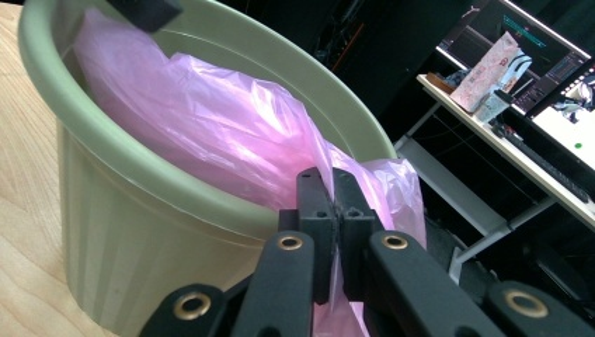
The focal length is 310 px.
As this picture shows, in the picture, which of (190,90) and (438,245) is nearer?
(190,90)

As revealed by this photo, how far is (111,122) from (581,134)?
1941mm

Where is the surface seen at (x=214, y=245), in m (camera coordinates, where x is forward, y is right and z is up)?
(0.133, -0.036, -0.033)

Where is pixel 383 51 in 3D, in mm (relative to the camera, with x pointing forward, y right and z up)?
(1653, 472, 637)

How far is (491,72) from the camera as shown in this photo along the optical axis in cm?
124.4

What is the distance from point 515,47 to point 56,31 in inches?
59.50

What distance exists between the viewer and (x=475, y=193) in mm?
1803

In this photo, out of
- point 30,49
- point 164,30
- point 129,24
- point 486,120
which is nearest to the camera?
point 30,49

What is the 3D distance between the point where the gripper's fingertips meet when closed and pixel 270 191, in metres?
0.020

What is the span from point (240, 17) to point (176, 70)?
159 mm

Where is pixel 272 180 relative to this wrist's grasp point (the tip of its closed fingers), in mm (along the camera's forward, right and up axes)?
(6, -18, 2)

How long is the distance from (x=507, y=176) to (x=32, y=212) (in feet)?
6.561

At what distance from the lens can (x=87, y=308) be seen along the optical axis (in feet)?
0.701

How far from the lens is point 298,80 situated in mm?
276

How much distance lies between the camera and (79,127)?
3.84 inches

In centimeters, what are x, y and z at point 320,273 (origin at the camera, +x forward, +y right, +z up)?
(7.8, 0.6, -2.7)

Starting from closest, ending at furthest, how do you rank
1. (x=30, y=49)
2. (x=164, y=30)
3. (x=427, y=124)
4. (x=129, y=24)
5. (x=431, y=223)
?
(x=30, y=49)
(x=129, y=24)
(x=164, y=30)
(x=427, y=124)
(x=431, y=223)

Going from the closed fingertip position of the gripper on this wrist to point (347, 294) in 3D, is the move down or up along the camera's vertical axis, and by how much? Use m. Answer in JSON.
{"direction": "down", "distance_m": 0.027}

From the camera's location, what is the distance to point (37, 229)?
0.244m

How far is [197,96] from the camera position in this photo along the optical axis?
117 mm

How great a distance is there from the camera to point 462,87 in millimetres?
1314

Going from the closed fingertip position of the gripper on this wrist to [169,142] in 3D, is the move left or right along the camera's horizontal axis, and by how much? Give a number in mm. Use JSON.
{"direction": "left", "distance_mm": 56}

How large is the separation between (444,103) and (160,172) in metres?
1.416

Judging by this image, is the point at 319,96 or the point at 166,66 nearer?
the point at 166,66

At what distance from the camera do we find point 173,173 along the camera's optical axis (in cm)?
9.9

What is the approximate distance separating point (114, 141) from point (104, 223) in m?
0.064

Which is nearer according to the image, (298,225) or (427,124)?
(298,225)
